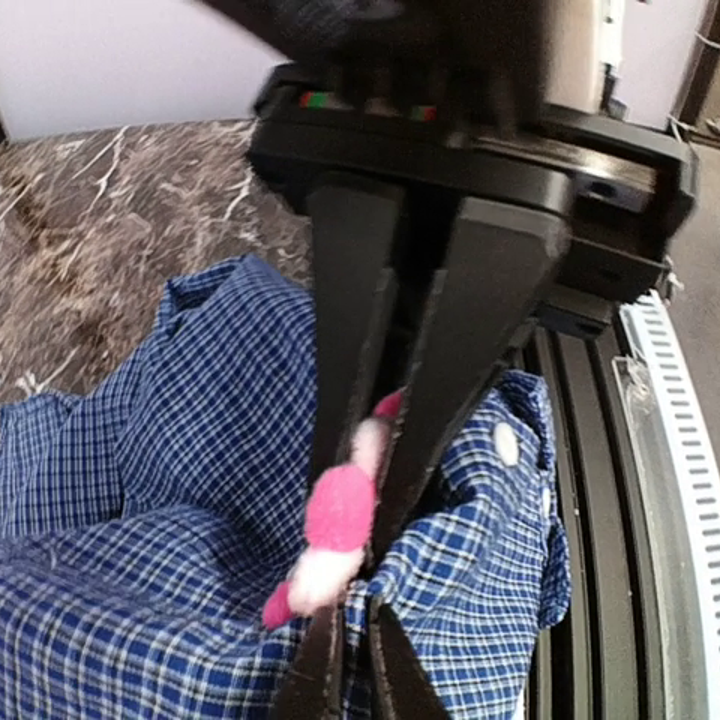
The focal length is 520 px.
Input: For a narrow frame that holds only half the photo, left or right, which half should go in so the white button at (506, 438) is included?
Output: right
Input: With pixel x increasing to the right, is the garment at (138, 533)'s x-coordinate minus the image centre's x negative or positive?
Output: negative
